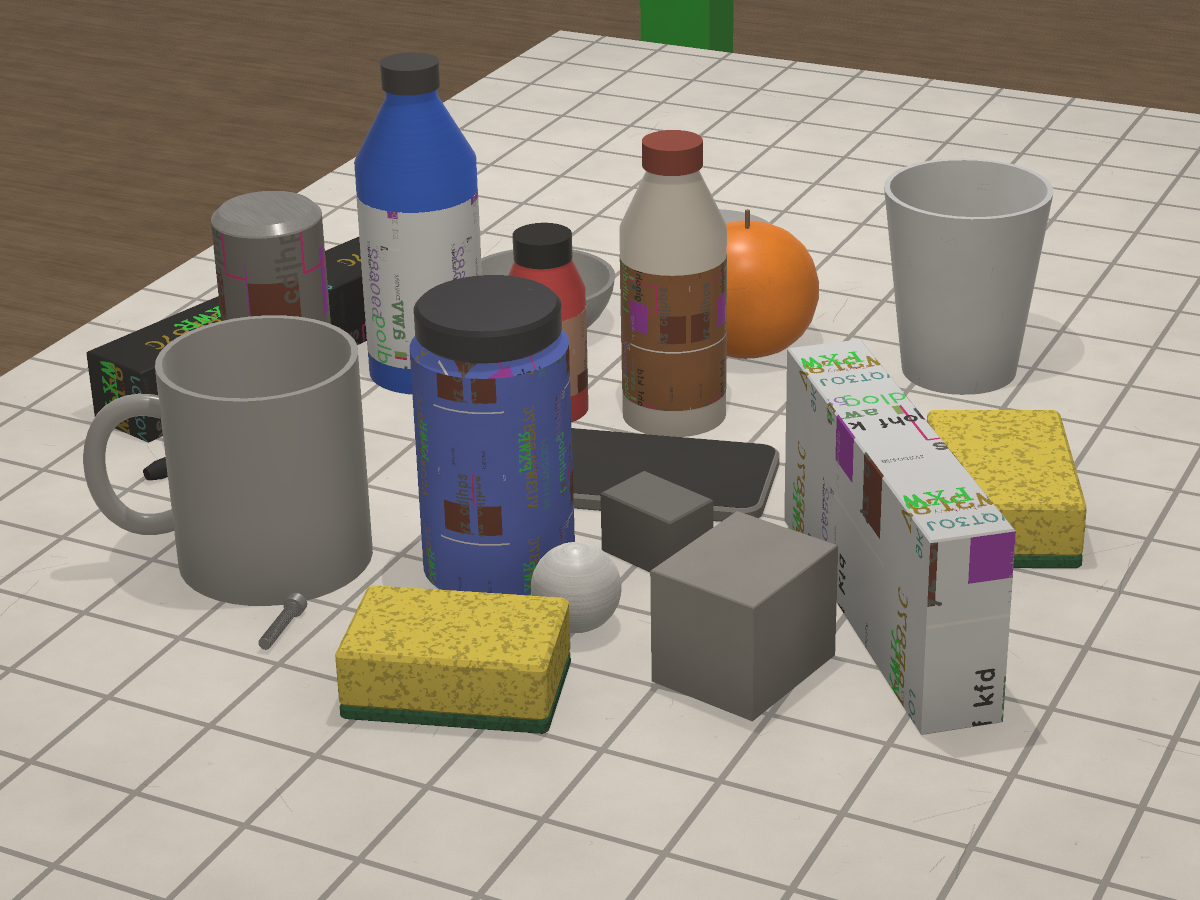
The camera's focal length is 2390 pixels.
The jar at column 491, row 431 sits 1028mm from the camera.
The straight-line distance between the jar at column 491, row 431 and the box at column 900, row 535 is 183mm.
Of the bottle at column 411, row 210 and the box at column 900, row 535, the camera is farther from the bottle.
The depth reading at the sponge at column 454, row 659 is 976mm.
